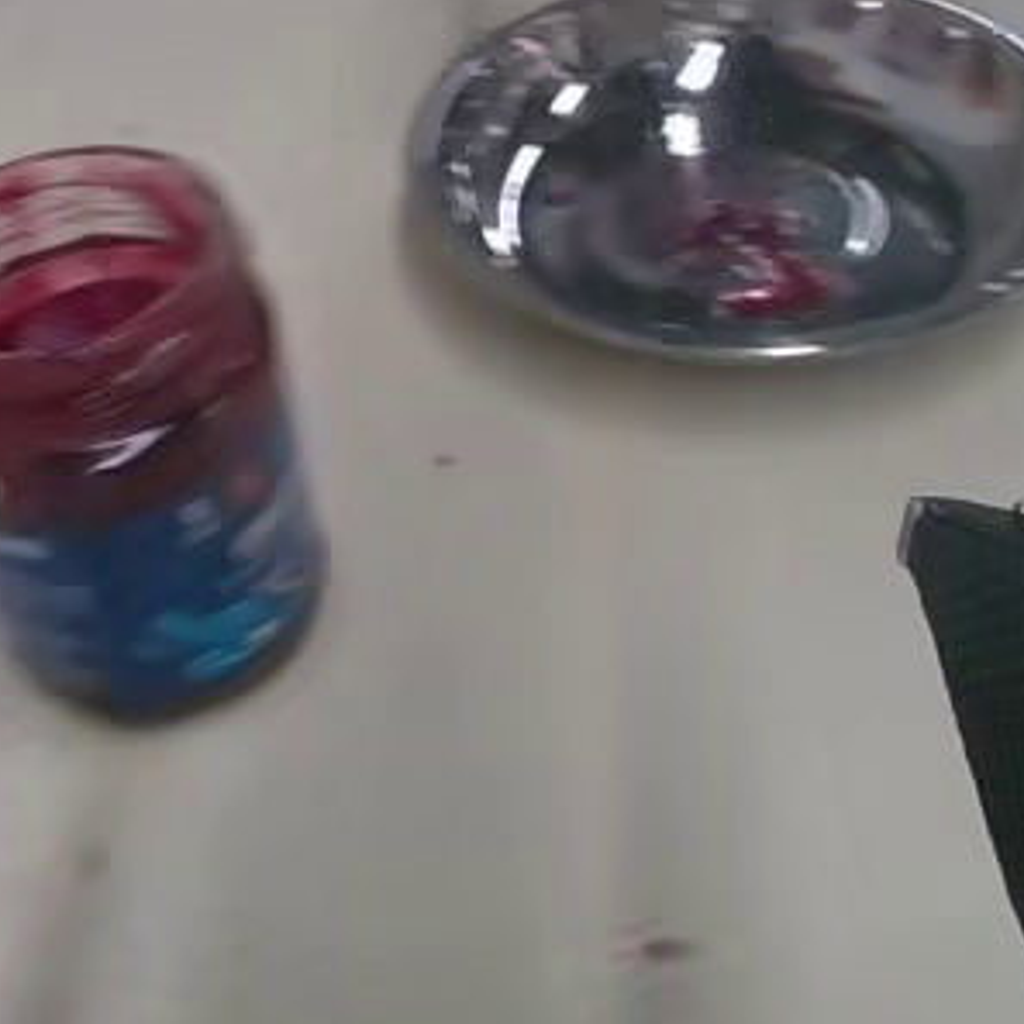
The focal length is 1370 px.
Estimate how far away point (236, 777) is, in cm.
22.0
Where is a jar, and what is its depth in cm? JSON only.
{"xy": [105, 422], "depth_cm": 18.3}
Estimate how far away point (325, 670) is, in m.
0.233
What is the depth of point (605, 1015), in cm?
18.4
